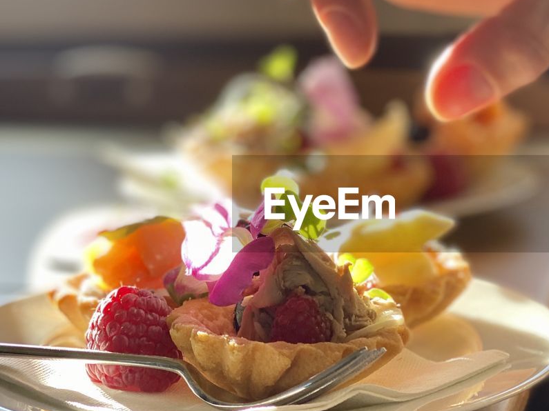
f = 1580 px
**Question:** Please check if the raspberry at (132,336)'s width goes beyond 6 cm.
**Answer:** No

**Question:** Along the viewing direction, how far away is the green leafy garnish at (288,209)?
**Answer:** About 37 cm

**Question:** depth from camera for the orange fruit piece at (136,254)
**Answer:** About 40 cm

